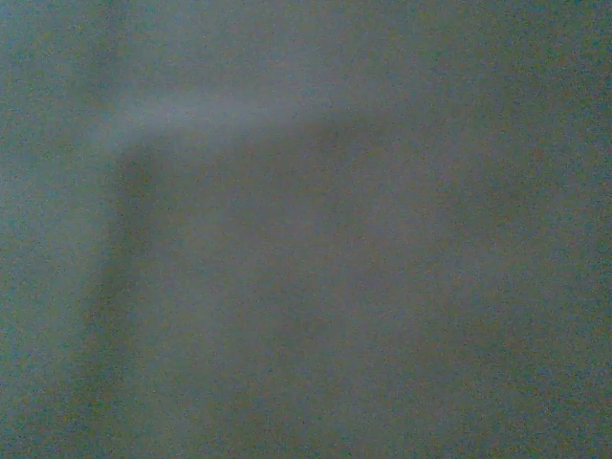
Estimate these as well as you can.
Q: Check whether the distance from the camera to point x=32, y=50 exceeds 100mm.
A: Yes
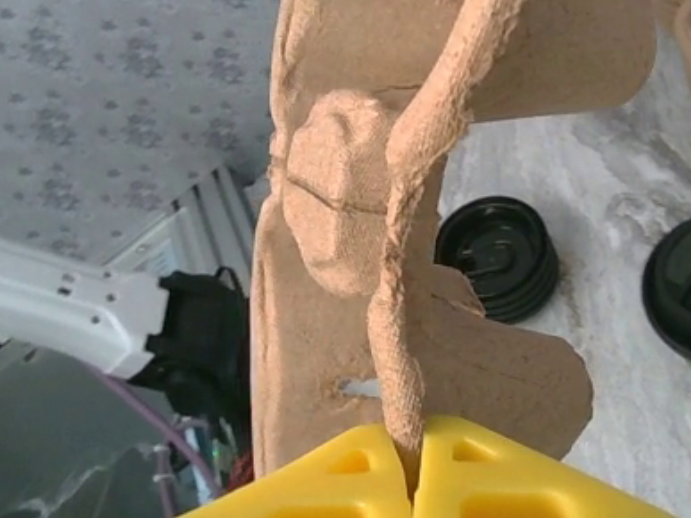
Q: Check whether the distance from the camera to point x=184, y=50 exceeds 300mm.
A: Yes
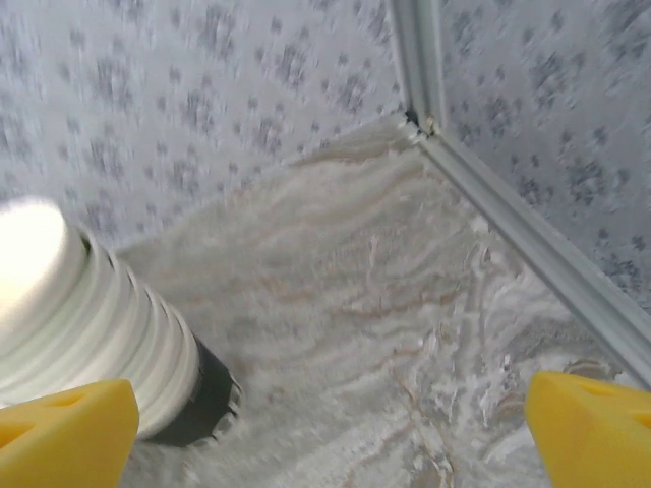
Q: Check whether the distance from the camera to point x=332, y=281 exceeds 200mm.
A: Yes
